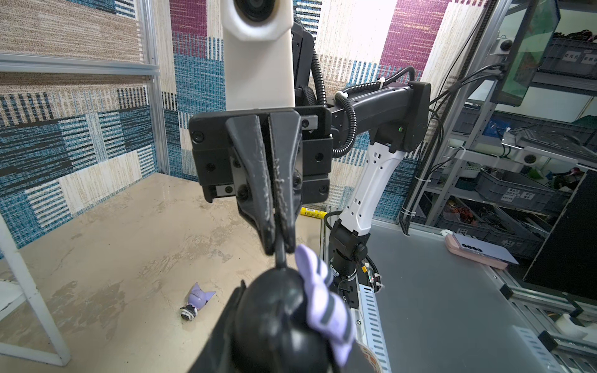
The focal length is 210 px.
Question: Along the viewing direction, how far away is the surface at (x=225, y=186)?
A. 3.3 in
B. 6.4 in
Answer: B

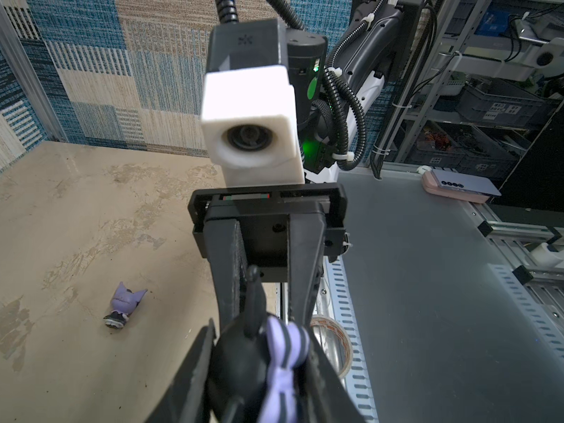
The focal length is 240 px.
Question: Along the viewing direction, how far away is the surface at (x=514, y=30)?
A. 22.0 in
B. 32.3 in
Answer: A

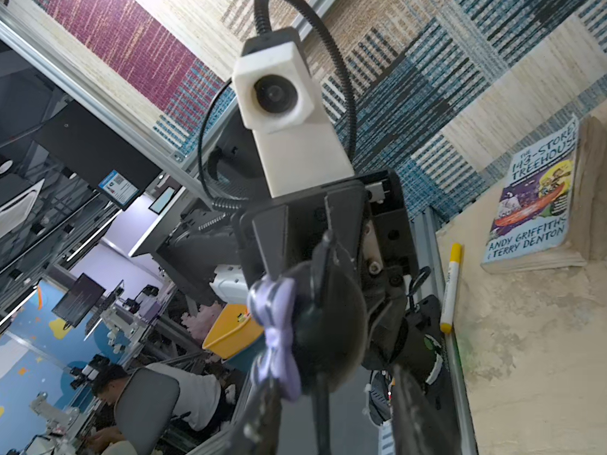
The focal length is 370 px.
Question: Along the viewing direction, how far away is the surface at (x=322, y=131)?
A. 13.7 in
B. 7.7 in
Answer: B

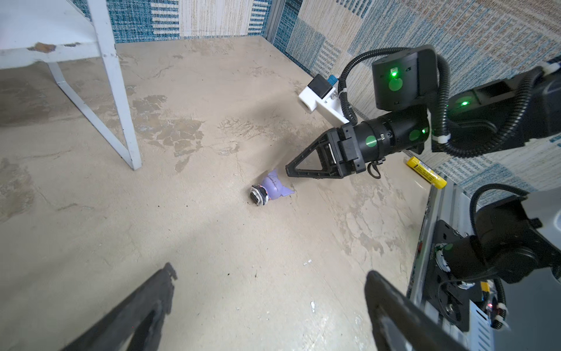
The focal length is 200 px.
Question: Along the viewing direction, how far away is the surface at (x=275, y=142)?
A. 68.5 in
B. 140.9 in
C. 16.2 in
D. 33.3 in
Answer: C

